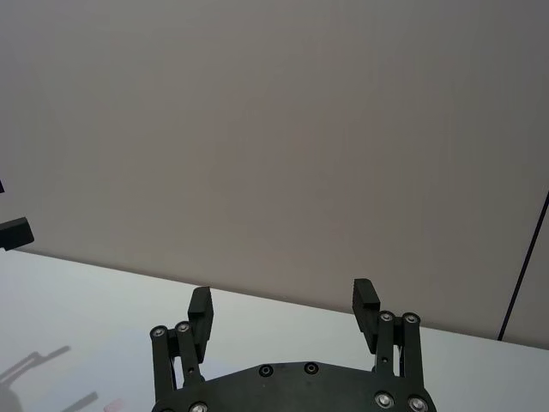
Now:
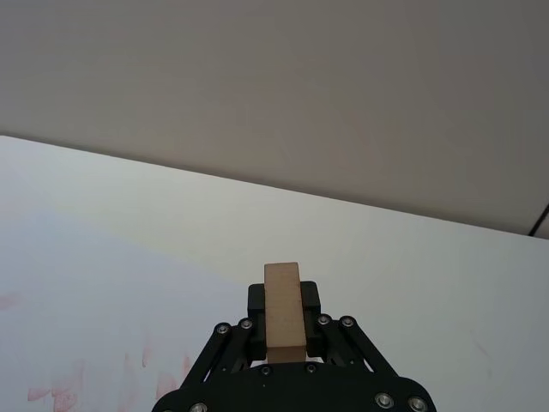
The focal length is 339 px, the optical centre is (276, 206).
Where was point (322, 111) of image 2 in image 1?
[325, 246]
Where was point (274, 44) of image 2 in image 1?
[291, 205]
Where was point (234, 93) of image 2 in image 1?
[260, 234]
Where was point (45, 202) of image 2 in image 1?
[117, 320]
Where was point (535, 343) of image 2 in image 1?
out of view
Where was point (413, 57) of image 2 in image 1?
[386, 214]
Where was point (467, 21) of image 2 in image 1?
[416, 196]
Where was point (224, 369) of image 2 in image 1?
on the gripper
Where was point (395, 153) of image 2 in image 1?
[380, 276]
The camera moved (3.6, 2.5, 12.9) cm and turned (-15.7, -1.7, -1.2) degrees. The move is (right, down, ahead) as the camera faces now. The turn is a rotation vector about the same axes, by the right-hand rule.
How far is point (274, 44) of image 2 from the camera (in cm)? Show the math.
Match in image 1: (291, 205)
Lens distortion: small
Corrected for the turn = (291, 205) rotated by (15.7, 1.7, 1.2) degrees = (303, 110)
Disparity in y = 110 - 44 = 66 px
Pixels from centre = 110 - 206 = -96 px
Depth = (focal length * move down - pixels from centre * move ahead) / disparity = (339 * 2.5 - (-96) * 12.9) / 66 = (847.5 - (-1238.4)) / 66 = 2085.9 / 66 = 31.6 cm
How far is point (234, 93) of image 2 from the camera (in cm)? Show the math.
Match in image 1: (260, 234)
Lens distortion: small
Corrected for the turn = (260, 234) rotated by (15.7, 1.7, 1.2) degrees = (270, 140)
Disparity in y = 140 - 93 = 47 px
Pixels from centre = 140 - 206 = -66 px
Depth = (focal length * move down - pixels from centre * move ahead) / disparity = (339 * 2.5 - (-66) * 12.9) / 47 = (847.5 - (-851.4)) / 47 = 1698.9 / 47 = 36.1 cm
